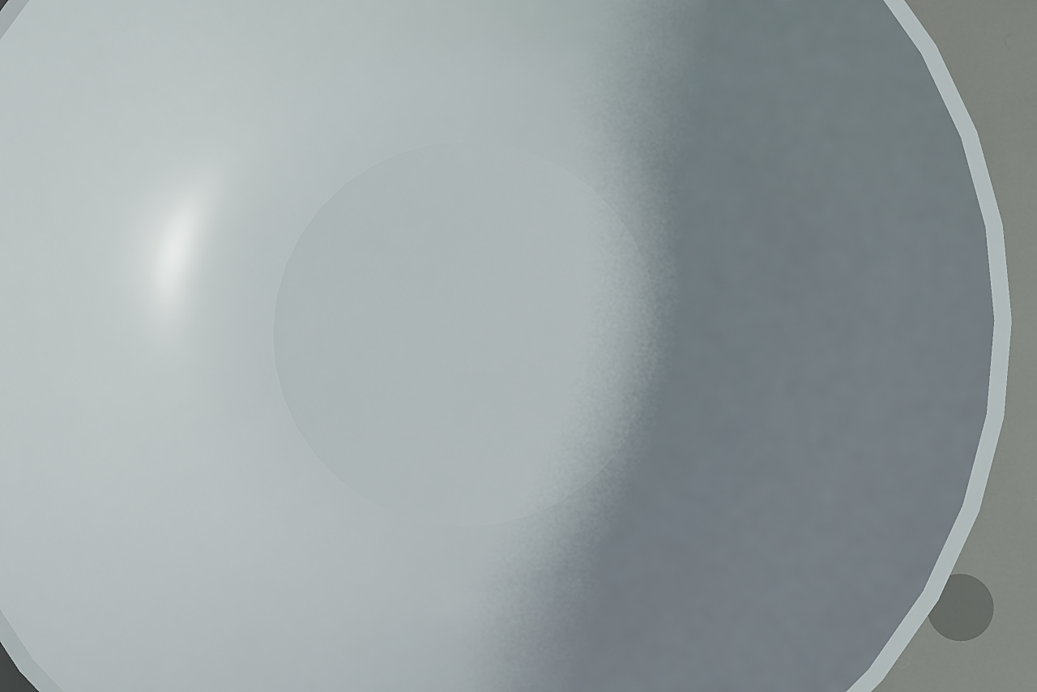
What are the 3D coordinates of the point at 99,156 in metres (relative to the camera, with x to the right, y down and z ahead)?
(-0.081, -0.037, 0.289)

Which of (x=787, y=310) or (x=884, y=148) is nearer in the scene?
(x=884, y=148)

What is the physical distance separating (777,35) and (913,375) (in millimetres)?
69

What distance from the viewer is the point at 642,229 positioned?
1.019ft

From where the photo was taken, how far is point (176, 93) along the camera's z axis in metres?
0.295

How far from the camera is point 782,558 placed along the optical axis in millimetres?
287

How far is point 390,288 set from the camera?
31.0 centimetres

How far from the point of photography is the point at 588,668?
11.47 inches

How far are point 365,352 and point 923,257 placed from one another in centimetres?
11.3

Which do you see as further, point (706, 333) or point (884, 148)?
point (706, 333)

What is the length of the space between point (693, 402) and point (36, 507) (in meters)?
0.130

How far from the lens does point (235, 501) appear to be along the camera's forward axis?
30.3 centimetres

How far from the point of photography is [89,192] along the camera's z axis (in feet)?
0.952

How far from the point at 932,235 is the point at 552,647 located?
0.108 metres

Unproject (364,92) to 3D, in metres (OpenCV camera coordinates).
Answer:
(-0.032, -0.052, 0.310)

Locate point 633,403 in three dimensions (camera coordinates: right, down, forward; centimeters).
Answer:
(2.4, 1.2, 30.9)

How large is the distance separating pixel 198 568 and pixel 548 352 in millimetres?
82

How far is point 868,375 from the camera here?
0.286m

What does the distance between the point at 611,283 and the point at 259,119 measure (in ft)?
0.260

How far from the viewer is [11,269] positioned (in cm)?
27.9
